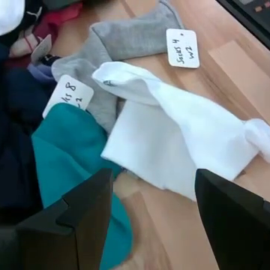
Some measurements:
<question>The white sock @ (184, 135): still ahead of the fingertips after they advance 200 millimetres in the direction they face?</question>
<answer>nope</answer>
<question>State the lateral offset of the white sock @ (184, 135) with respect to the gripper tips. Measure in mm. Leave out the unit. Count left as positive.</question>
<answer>-27</answer>
